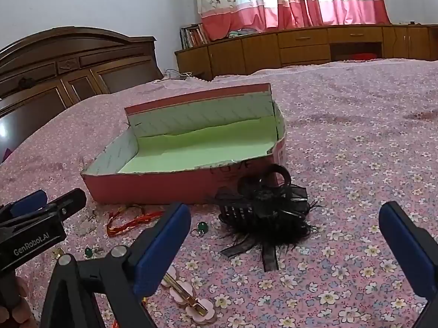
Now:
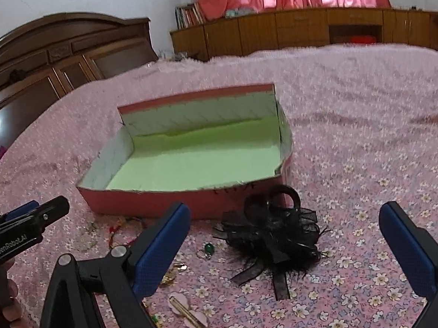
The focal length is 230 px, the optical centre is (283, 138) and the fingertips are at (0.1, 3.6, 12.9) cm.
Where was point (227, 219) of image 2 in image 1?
[220, 194]
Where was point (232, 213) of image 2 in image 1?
[226, 188]
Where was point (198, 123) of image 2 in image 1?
[200, 123]
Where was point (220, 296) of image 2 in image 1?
[209, 268]
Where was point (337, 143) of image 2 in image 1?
[331, 138]
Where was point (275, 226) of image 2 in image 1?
[265, 198]
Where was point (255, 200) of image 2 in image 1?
[249, 181]
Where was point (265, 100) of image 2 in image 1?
[262, 100]
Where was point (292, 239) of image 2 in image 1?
[281, 209]
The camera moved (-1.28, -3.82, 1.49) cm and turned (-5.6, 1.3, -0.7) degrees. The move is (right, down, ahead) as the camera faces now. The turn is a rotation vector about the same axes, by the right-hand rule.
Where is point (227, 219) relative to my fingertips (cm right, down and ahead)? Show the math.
In image 1: (220, 194)
Lens distortion: small
Corrected for the turn = (220, 194) rotated by (5.6, -1.3, 0.7) degrees = (215, 170)
Shift in y = 170 - 219 = -49 px
Pixels from centre = 170 - 138 = 32 px
Depth = (focal length × move down - pixels from centre × move ahead) / shift = (230 × (-3.82) - 32 × 1.49) / (-49) = (-878.6 - 47.68) / (-49) = -926.28 / (-49) = 18.9 cm
Right of the camera ≈ -4.9 cm
Down from the camera ≈ 7.2 cm
From the fingertips = (right, down, depth) - fingertips = (-4.9, 7.2, 18.9) - (0.1, 3.6, 12.9) = (-5.0, 3.6, 6.0) cm
Would closing now pinch that exact spot? no
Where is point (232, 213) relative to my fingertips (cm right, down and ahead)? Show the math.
In image 1: (226, 188)
Lens distortion: small
Corrected for the turn = (226, 188) rotated by (5.6, -1.3, 0.7) degrees = (221, 164)
Shift in y = 164 - 213 = -49 px
Pixels from centre = 164 - 138 = 26 px
Depth = (focal length × move down - pixels from centre × move ahead) / shift = (230 × (-3.82) - 26 × 1.49) / (-49) = (-878.6 - 38.74) / (-49) = -917.34 / (-49) = 18.7 cm
Right of the camera ≈ -4.4 cm
Down from the camera ≈ 6.4 cm
From the fingertips = (right, down, depth) - fingertips = (-4.4, 6.4, 18.7) - (0.1, 3.6, 12.9) = (-4.5, 2.8, 5.8) cm
Would closing now pinch that exact spot? no
